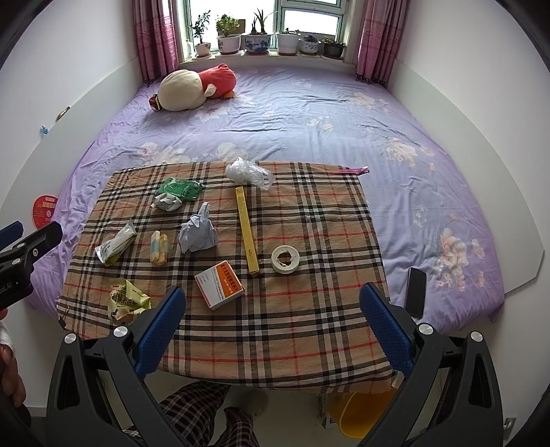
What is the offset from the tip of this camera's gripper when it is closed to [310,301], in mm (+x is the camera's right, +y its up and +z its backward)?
(48, -63, -137)

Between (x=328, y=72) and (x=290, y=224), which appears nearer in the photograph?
(x=290, y=224)

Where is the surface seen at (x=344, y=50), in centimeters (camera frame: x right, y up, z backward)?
(60.5, 150.8, -127.0)

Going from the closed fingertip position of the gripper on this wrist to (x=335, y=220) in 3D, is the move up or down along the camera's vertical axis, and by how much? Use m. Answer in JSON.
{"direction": "up", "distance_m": 0.046}

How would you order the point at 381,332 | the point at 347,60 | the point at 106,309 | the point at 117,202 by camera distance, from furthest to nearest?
1. the point at 347,60
2. the point at 117,202
3. the point at 106,309
4. the point at 381,332

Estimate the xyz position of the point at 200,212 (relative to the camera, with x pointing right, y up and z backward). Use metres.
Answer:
(-0.113, 0.021, -0.309)

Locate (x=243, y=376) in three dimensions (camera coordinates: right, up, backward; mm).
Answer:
(-38, -183, -208)

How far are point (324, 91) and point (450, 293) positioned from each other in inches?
54.58

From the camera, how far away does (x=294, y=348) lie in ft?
0.758

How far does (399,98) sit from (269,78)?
3.423 feet

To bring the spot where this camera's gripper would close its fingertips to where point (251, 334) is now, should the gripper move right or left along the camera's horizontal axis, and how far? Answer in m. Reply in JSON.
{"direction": "left", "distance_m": 0.030}

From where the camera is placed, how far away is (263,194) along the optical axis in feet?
1.208

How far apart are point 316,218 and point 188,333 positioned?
0.850 feet

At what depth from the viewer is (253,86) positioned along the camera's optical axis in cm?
122.6

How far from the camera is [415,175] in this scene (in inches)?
31.45

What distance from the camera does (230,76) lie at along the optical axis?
102.1cm

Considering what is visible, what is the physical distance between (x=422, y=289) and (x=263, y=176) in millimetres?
582

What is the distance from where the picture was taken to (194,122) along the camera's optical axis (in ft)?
3.158

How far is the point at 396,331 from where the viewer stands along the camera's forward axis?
0.071 metres

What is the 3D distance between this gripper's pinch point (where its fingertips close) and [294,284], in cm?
15.7

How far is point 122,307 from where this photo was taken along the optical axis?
215 mm

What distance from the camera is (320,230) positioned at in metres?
0.327

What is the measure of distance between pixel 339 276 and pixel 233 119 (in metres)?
0.968

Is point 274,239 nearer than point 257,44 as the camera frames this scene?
Yes

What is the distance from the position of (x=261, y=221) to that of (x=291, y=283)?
0.110 m

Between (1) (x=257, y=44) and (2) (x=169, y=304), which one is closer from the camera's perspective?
(2) (x=169, y=304)

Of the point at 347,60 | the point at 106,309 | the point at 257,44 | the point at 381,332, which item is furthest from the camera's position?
the point at 347,60
